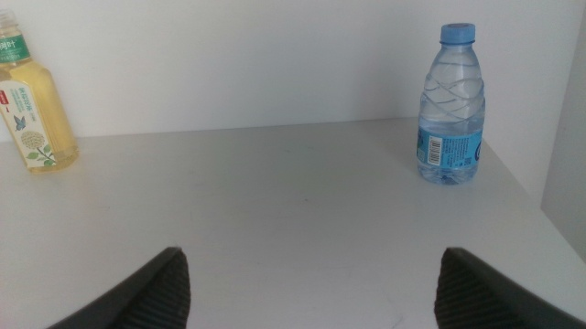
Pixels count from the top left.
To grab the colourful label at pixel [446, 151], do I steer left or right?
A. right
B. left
A.
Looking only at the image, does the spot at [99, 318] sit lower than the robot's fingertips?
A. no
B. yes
B.
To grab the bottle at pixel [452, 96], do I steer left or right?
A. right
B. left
A.
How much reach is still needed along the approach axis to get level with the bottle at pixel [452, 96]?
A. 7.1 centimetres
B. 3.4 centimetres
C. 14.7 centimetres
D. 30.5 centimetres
D.
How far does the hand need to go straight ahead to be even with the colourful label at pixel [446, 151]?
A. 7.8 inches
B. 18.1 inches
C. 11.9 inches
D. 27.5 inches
C.
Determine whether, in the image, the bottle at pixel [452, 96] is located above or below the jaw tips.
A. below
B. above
B.
